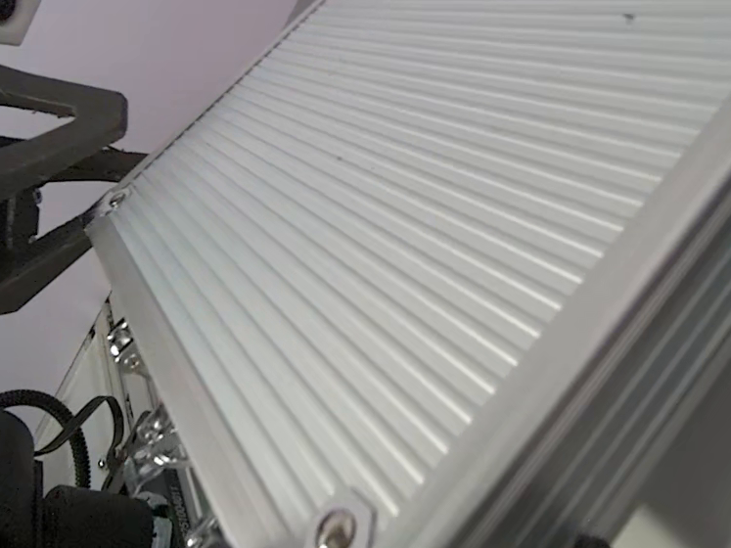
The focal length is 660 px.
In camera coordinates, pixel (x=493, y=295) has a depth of 10.0 cm.
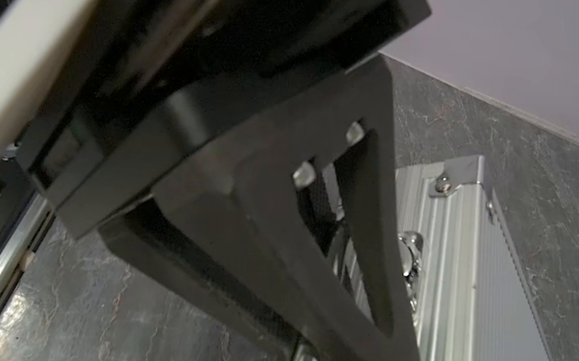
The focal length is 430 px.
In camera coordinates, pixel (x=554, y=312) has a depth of 37.8 cm.
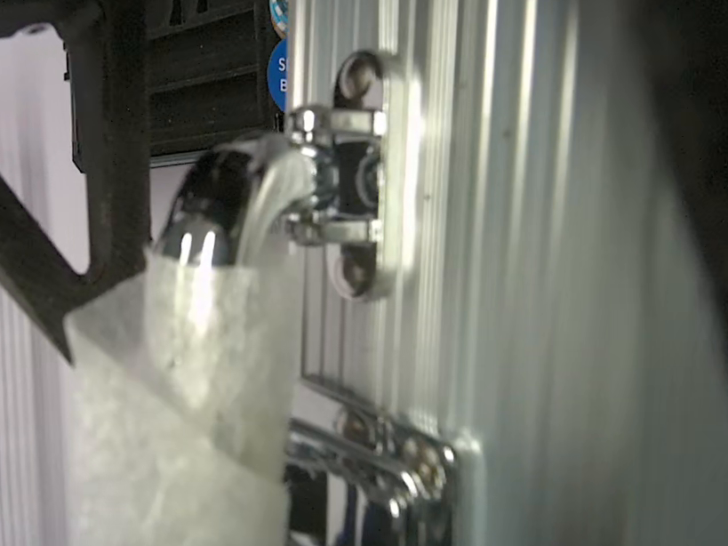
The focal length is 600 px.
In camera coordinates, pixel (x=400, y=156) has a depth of 10.8 cm.
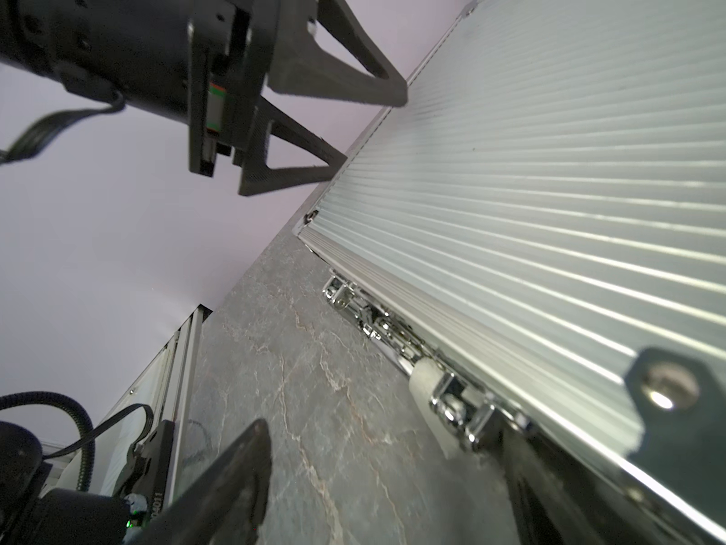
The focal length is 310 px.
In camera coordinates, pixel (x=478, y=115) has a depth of 13.8 cm.
